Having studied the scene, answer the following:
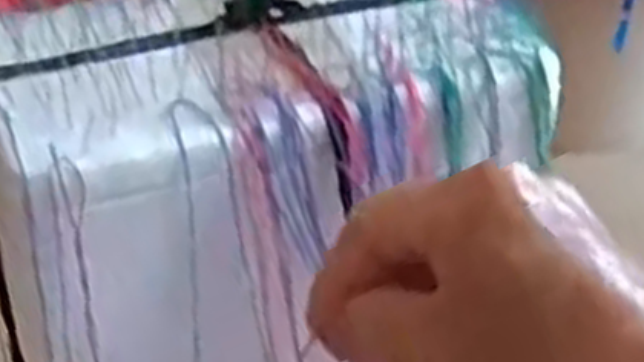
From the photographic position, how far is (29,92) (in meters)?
0.527

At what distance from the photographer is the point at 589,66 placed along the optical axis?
1.516m

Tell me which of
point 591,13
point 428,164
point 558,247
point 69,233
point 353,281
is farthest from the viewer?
point 591,13

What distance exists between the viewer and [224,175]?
52.8 cm

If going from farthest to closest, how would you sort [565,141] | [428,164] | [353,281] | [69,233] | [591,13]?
[565,141]
[591,13]
[428,164]
[69,233]
[353,281]

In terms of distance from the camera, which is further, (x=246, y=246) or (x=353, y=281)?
(x=246, y=246)

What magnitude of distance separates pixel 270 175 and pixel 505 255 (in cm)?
26.5

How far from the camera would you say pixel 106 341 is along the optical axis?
0.553 metres

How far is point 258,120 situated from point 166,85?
0.048 meters

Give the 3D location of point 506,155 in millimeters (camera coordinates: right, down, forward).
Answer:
(93, -13, 581)

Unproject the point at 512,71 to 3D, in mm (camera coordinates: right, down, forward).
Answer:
(95, -55, 572)

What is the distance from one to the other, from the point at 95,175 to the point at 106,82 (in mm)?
53

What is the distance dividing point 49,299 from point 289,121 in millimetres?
133

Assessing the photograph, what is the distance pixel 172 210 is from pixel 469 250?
0.260 metres

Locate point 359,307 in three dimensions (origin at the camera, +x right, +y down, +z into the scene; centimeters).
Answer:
(1.1, 3.6, 32.8)

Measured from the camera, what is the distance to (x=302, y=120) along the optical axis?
53.5cm

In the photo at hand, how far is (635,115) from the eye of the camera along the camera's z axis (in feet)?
5.253

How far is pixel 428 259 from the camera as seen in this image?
0.990 feet

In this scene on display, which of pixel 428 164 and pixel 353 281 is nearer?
pixel 353 281

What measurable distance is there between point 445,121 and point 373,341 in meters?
0.249

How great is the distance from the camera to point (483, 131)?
0.570 meters

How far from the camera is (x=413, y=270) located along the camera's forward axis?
1.009 feet

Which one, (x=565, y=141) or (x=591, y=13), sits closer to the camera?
(x=591, y=13)
